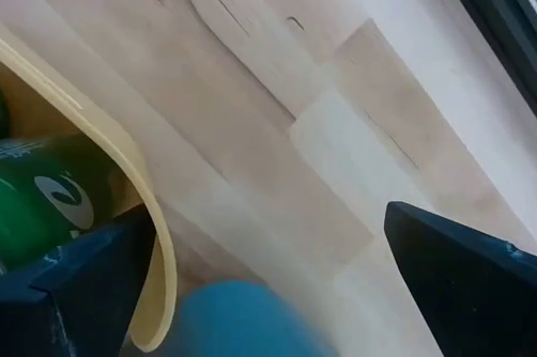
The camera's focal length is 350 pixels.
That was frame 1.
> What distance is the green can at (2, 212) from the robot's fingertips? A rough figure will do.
about 3 inches
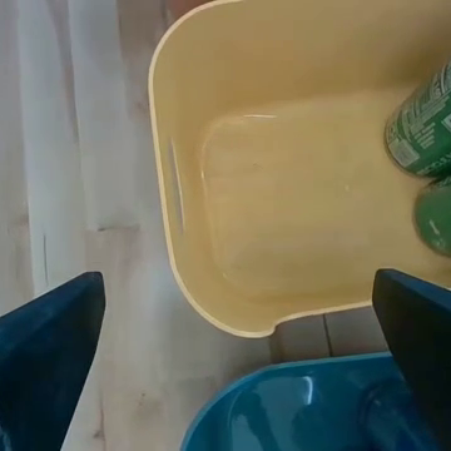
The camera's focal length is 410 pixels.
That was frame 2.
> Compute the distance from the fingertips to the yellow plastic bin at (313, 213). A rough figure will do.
about 9 inches
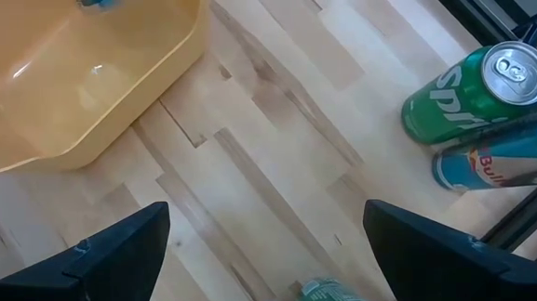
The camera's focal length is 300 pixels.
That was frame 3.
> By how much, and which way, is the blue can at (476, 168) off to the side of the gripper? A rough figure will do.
right: 8 inches
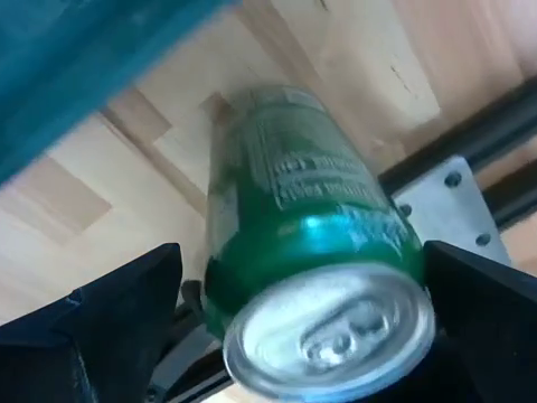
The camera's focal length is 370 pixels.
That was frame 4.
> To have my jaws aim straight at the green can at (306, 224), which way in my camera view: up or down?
up
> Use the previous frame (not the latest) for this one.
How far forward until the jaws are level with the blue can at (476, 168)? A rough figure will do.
about 7 inches
